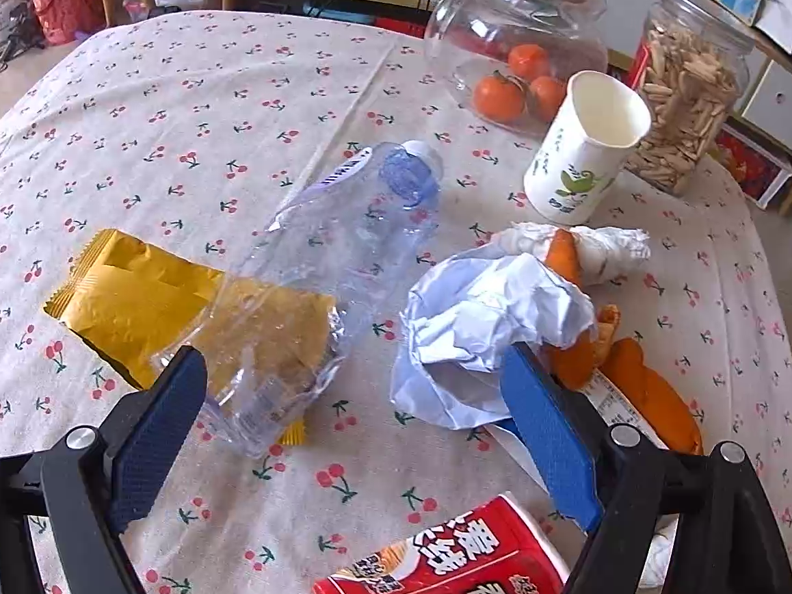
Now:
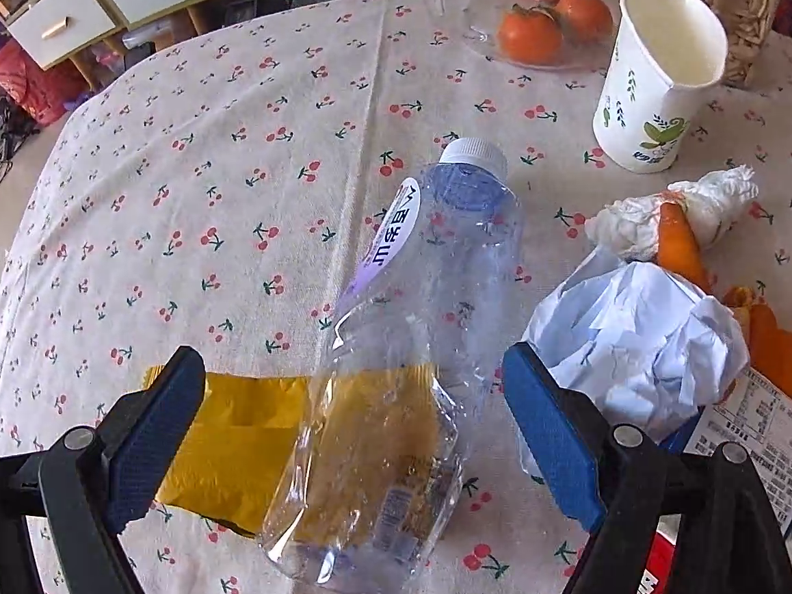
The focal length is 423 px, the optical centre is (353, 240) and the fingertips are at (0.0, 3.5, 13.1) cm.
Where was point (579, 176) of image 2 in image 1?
[500, 206]
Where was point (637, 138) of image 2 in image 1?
[554, 185]
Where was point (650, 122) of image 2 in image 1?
[565, 170]
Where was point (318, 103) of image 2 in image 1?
[313, 92]
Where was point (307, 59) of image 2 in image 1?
[317, 58]
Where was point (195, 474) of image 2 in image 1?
[112, 311]
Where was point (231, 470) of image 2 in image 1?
[144, 319]
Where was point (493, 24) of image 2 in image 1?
[474, 82]
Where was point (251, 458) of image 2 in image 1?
[166, 312]
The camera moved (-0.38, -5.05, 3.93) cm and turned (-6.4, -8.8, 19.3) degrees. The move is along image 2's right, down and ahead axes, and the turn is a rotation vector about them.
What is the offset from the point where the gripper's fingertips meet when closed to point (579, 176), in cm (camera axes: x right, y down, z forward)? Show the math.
In image 1: (500, 206)
Lens distortion: large, but it has little effect on this depth
Without the rotation = (500, 206) rotated by (6.4, 8.8, -19.3) degrees = (550, 92)
Shift in y = 92 - 176 = -84 px
Pixels from centre = 92 - 240 = -148 px
Depth = (focal length * move down - pixels from centre * move ahead) / shift = (423 * (-5.05) - (-148) * 3.93) / (-84) = (-2136.15 - (-581.64)) / (-84) = -1554.51 / (-84) = 18.5 cm
Right of the camera: about 11.1 cm
Down from the camera: about -3.2 cm
From the fingertips = (right, down, depth) - fingertips = (11.1, -3.2, 18.5) - (0.0, 3.5, 13.1) = (11.1, -6.7, 5.4) cm
Would closing now pinch that exact spot? no
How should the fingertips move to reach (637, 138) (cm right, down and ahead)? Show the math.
In image 1: (554, 185)
Lens distortion: large, but it has little effect on this depth
Without the rotation = (554, 185) rotated by (6.4, 8.8, -19.3) degrees = (605, 46)
Shift in y = 46 - 138 = -92 px
Pixels from centre = 46 - 240 = -194 px
Depth = (focal length * move down - pixels from centre * move ahead) / shift = (423 * (-5.05) - (-194) * 3.93) / (-92) = (-2136.15 - (-762.42)) / (-92) = -1373.73 / (-92) = 14.9 cm
Right of the camera: about 12.3 cm
Down from the camera: about -4.4 cm
From the fingertips = (right, down, depth) - fingertips = (12.3, -4.4, 14.9) - (0.0, 3.5, 13.1) = (12.3, -7.9, 1.8) cm
Would closing now pinch that exact spot? no
